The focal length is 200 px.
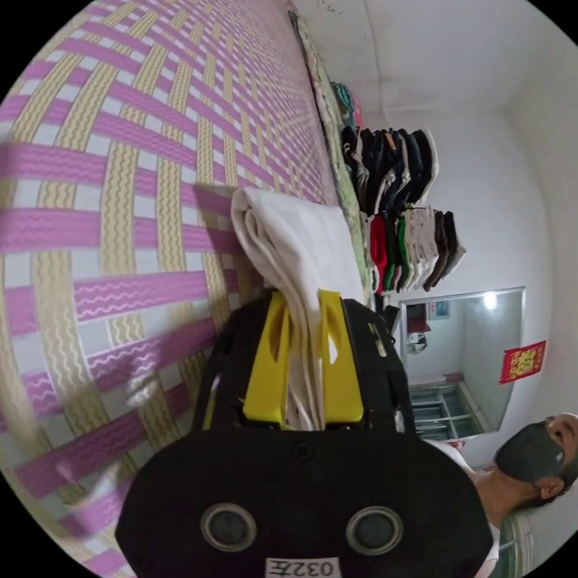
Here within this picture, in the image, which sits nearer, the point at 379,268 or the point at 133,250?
the point at 133,250

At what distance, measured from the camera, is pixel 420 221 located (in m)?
0.668

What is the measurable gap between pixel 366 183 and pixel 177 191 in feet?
2.976

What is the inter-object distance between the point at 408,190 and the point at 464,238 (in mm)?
1222

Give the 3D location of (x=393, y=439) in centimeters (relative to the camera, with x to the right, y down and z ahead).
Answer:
(2.9, 4.4, 4.4)

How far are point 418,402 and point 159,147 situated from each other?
484.4 centimetres

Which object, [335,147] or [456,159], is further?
[456,159]

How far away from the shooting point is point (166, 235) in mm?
90

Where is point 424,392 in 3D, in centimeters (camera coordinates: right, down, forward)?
(287.2, 225.7, 342.2)

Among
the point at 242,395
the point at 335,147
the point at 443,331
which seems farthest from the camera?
the point at 443,331

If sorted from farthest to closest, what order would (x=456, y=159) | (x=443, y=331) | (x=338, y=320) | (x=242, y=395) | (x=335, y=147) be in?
(x=443, y=331) → (x=456, y=159) → (x=335, y=147) → (x=338, y=320) → (x=242, y=395)

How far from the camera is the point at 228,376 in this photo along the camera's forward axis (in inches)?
2.91

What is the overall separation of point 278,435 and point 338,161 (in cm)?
83.5

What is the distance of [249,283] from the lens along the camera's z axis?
5.83 inches

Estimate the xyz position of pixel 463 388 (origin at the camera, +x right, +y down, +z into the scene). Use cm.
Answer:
(344.2, 201.9, 282.7)

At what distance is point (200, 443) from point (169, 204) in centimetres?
10.4

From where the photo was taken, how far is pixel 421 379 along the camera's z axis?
3.594m

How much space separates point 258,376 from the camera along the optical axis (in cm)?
7.3

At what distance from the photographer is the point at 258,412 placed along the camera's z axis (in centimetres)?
6.2

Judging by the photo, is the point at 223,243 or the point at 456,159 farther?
the point at 456,159

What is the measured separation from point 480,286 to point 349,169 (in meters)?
1.819

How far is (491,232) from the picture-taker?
1.288 meters

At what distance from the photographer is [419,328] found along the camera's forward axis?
11.601 ft
